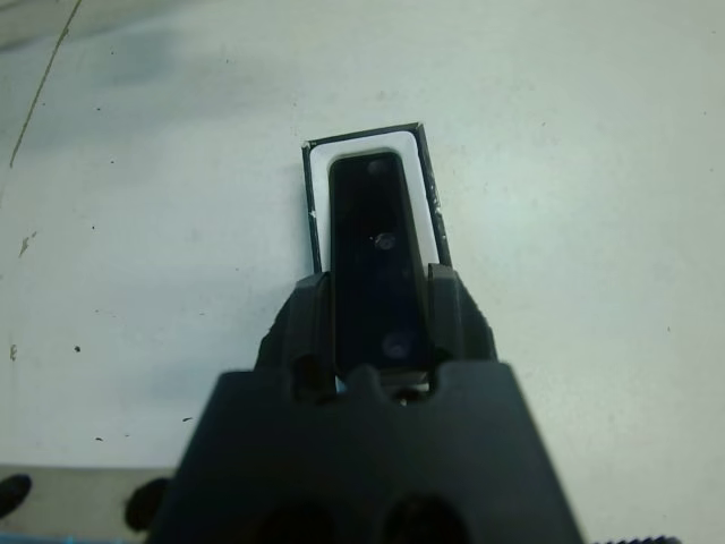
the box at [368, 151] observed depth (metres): 0.129
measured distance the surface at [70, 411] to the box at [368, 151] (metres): 0.164
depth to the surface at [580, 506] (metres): 0.126
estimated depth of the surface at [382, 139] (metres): 0.130
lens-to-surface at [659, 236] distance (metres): 0.147
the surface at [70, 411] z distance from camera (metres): 0.139
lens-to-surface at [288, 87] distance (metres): 0.168
